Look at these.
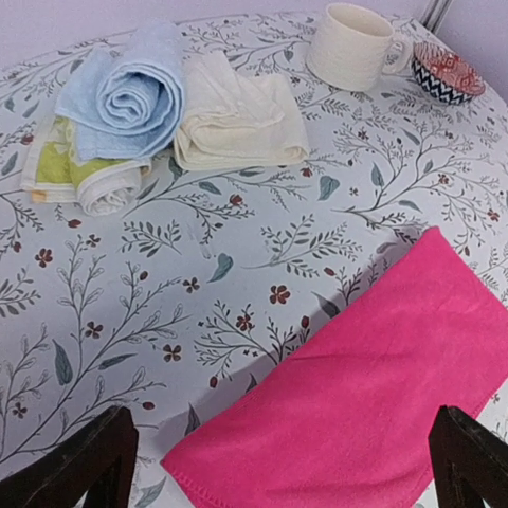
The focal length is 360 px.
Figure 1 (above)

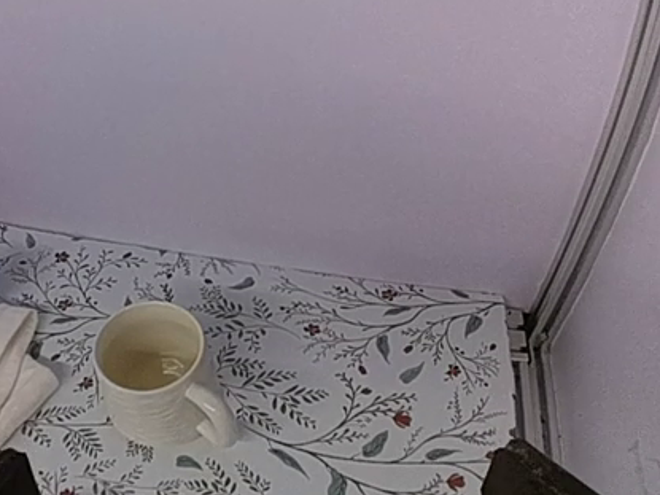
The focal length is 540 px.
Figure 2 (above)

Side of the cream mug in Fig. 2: left.
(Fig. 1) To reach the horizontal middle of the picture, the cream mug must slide left.
